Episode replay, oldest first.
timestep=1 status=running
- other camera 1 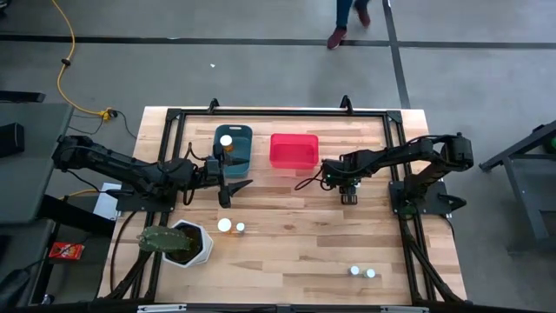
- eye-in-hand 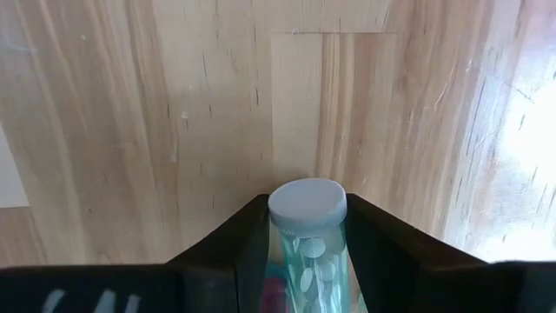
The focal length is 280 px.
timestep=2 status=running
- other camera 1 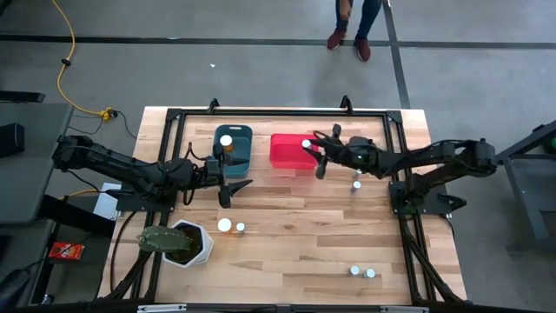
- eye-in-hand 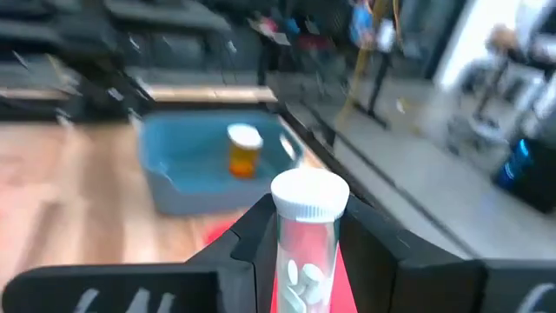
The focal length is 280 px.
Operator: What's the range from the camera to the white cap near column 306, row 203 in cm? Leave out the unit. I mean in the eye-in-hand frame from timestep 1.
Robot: 9.7
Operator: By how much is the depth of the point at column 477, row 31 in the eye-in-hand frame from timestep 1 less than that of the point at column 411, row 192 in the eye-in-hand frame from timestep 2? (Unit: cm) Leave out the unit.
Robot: 196.4
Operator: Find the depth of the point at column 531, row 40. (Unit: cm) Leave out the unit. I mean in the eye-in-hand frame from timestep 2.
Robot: 242.2
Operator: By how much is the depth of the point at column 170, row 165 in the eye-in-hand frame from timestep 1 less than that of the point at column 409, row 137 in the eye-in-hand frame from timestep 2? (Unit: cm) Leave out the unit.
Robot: 290.3
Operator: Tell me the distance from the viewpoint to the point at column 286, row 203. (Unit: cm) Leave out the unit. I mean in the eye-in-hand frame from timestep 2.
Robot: 9.2
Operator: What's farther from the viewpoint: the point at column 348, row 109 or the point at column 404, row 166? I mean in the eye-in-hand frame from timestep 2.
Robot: point at column 348, row 109
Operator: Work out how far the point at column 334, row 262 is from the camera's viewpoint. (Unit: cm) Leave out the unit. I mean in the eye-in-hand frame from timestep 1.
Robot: 10.1
